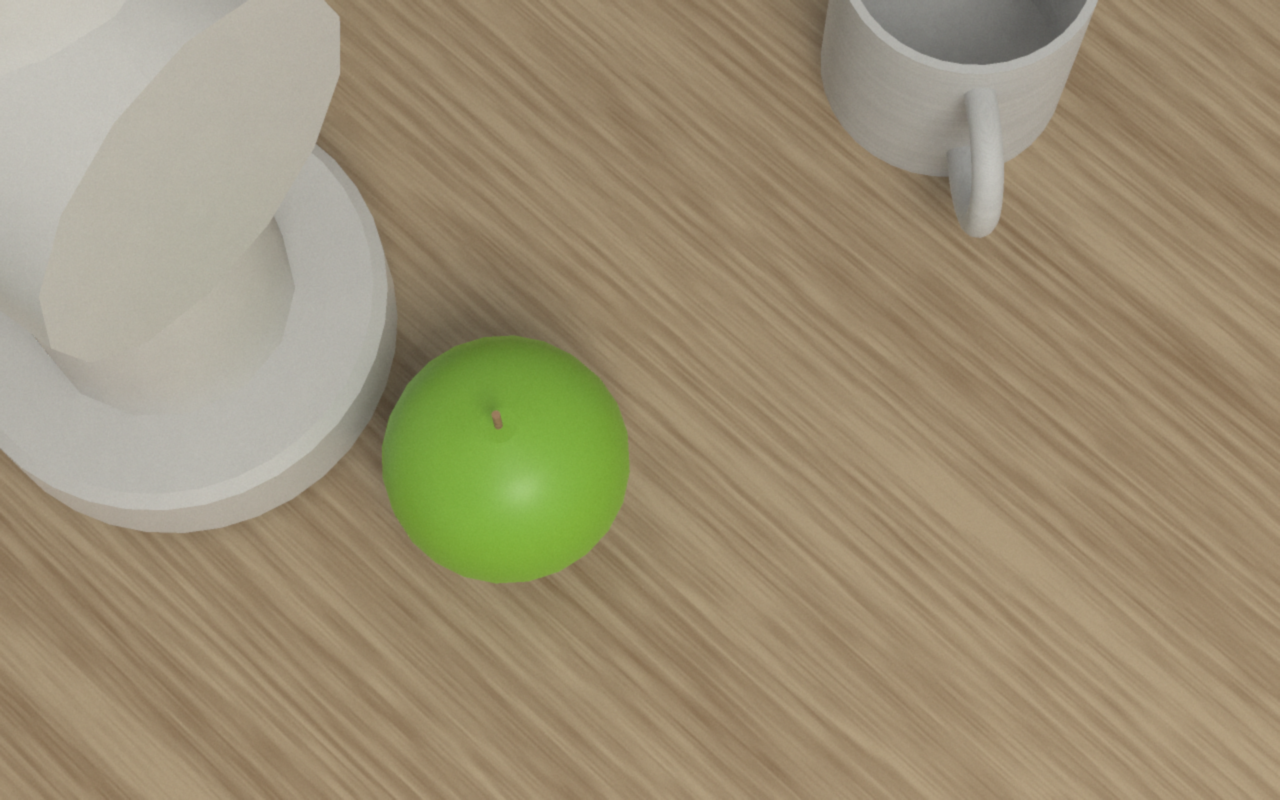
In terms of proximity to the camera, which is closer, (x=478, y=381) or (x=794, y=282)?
(x=478, y=381)

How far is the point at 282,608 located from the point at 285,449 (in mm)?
54

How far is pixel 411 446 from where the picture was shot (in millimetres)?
640

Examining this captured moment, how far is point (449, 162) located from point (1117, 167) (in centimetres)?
22.1

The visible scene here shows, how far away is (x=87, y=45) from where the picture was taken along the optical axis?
18.53 inches

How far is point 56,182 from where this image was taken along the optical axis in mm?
469

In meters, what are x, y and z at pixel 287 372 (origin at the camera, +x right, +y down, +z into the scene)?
(-0.107, -0.008, 0.674)

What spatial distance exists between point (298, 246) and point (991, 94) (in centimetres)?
21.8

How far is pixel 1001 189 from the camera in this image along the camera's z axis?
2.187ft

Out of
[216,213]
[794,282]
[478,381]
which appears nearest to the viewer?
[216,213]

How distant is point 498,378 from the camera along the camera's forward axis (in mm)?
639

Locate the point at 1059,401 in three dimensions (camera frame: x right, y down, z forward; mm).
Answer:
(134, 0, 705)

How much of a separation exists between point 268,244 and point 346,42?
13.2 cm

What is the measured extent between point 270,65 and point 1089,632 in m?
0.32

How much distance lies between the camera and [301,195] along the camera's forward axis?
0.69 m

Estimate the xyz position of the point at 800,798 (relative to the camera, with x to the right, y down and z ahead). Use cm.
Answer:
(4.8, 12.0, 66.7)

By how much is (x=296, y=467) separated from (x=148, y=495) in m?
0.04

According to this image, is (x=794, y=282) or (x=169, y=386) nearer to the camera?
(x=169, y=386)

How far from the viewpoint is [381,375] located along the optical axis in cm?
69.4

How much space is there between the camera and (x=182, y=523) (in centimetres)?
68.1

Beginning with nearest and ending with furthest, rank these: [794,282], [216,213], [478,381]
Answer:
[216,213]
[478,381]
[794,282]

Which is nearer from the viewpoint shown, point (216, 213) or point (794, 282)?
point (216, 213)

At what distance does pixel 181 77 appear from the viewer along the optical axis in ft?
1.57
